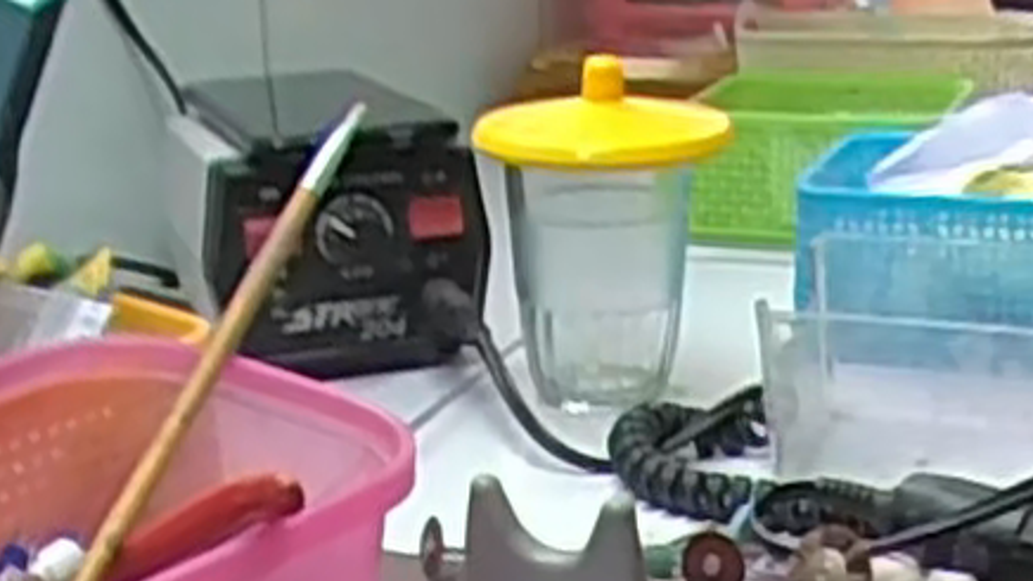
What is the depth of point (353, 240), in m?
0.61
